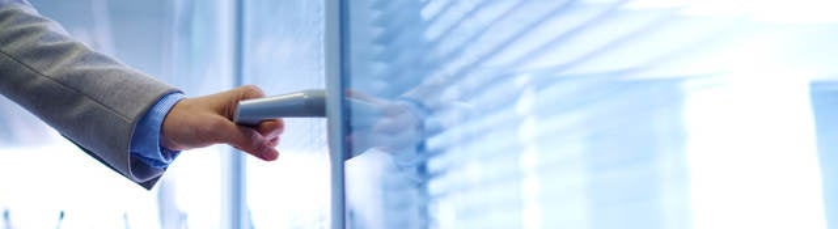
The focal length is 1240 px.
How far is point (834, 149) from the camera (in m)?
0.903
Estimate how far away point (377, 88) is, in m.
1.245
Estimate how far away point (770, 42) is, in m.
0.908
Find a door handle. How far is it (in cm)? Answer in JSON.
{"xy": [282, 107], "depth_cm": 132.4}
